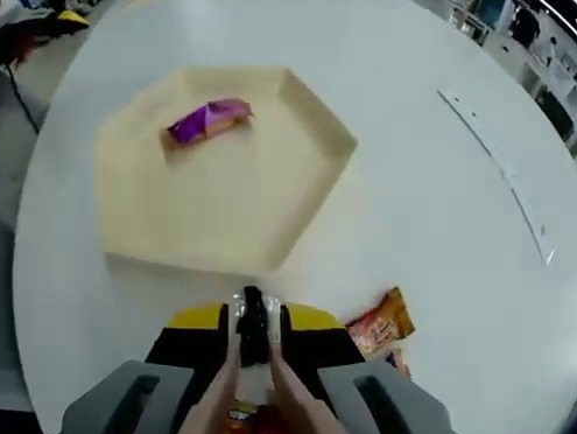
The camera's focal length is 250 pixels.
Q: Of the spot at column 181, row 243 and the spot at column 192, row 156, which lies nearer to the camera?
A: the spot at column 181, row 243
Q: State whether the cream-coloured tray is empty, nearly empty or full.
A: nearly empty
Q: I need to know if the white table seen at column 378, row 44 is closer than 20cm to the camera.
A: nope
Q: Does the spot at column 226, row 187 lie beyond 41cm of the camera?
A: nope
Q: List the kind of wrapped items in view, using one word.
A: Snacks
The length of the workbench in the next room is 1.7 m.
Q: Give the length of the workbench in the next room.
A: The workbench in the next room is 1.7 m long.
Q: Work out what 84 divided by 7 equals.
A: 84 divided by 7 equals 12.
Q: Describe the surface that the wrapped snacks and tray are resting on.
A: a white, rounded tabletop
